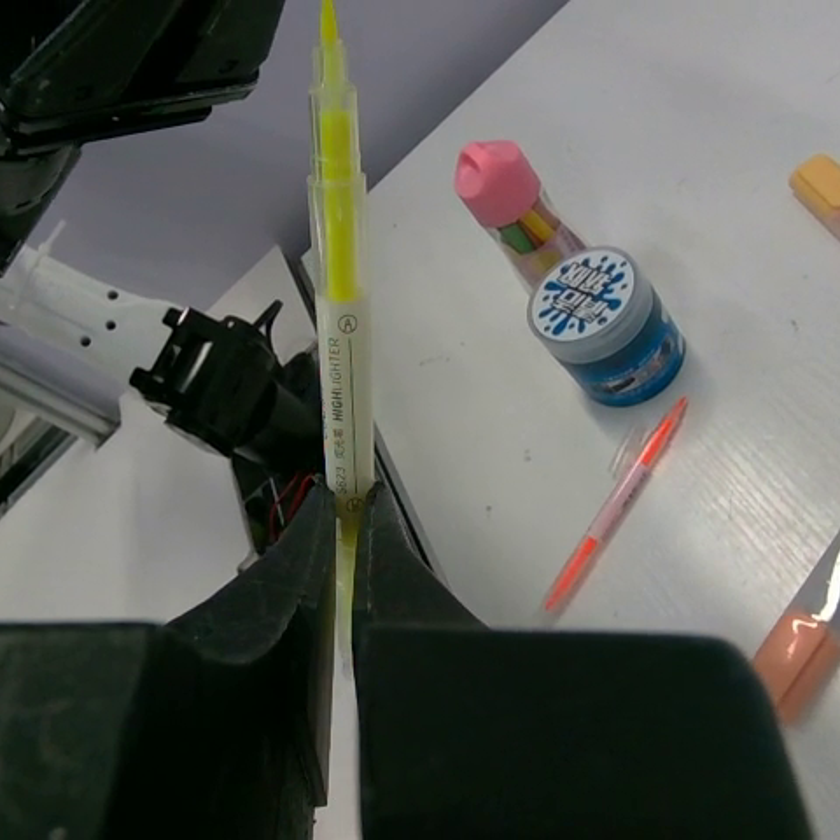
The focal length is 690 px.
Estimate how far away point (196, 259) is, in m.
0.74
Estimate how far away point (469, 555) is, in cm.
41.4
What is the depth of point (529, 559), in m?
0.39
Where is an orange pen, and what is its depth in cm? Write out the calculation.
Location: (599, 532)
Endpoints: (546, 616), (684, 397)
Size in the image = sqrt((684 - 546)**2 + (616 - 397)**2) = 259 px
True size ~ 14.0 cm
Depth = focal length * true size / size in the image = 690 * 14.0 / 259 = 37.3 cm
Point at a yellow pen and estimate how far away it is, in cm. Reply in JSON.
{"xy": [338, 179], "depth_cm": 11.0}
